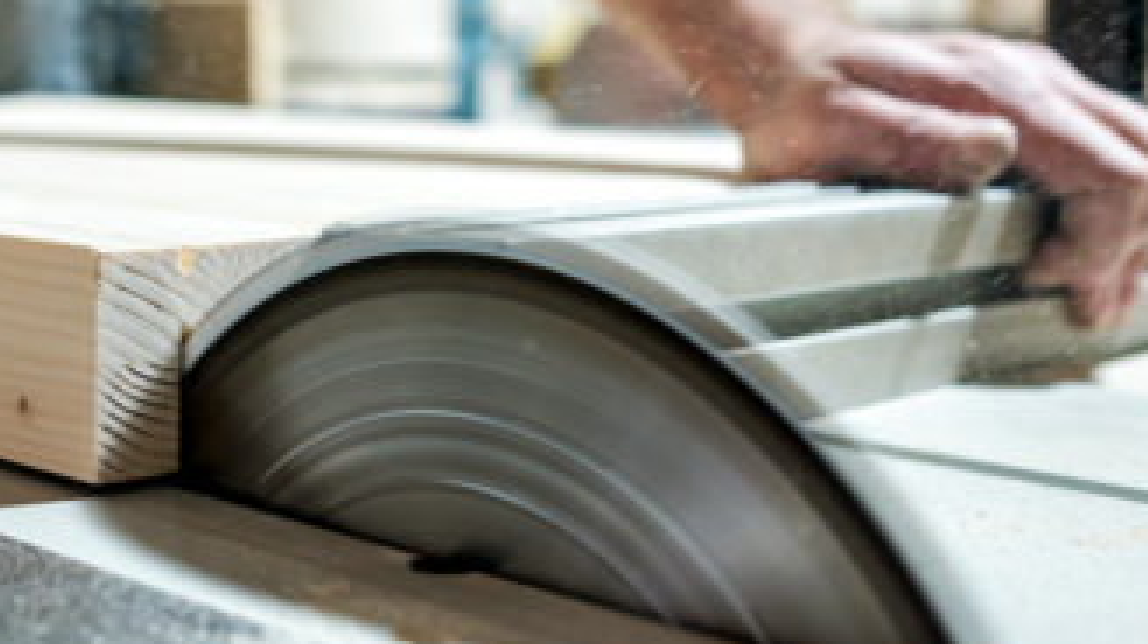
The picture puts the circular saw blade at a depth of 27.5in.
